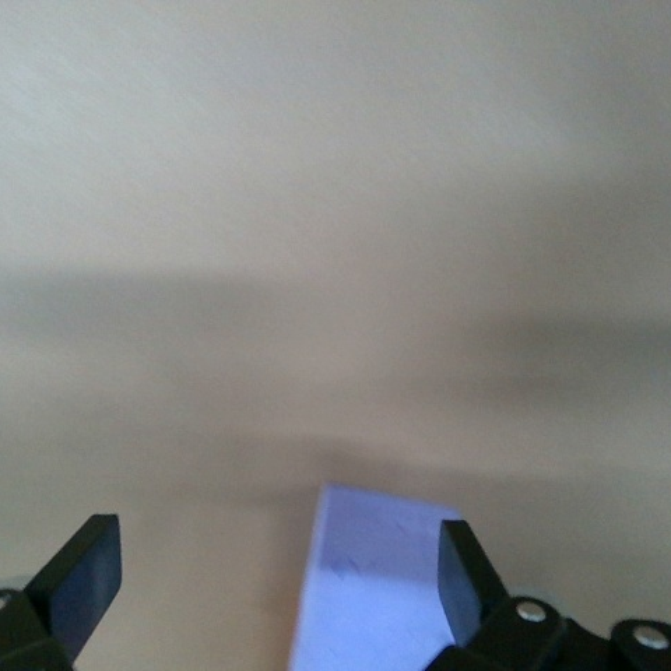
**Question:** How should I move — left/right, up/down — so the gripper aims at the pale purple block at (373,580) (inches)? Digits only. Use signs: + is left and up.
**Answer:** -1.3, -1.1

**Question:** What forward distance along the gripper's axis separates the fingertips from the pale purple block at (373,580) (inches)? Digits only.
**Answer:** 1.2

